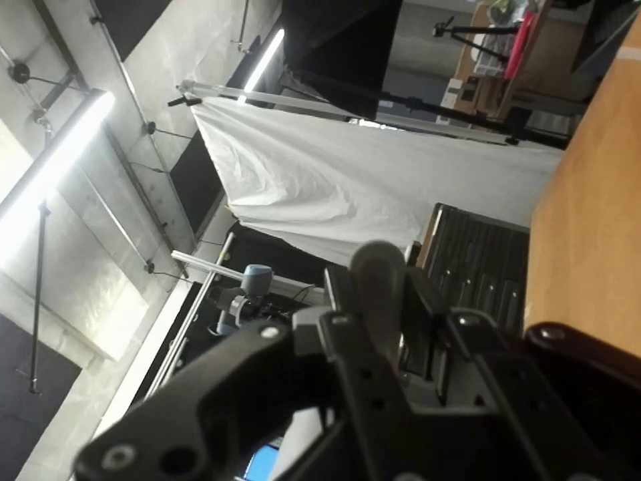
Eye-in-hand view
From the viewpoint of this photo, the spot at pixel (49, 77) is 2.93 metres away.
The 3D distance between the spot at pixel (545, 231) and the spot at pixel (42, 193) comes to 2.57 metres.
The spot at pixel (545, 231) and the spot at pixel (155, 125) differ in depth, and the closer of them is the spot at pixel (545, 231).
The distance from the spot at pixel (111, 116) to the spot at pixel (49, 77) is 0.61 metres.
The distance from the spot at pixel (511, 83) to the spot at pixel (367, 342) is 2.61 metres.
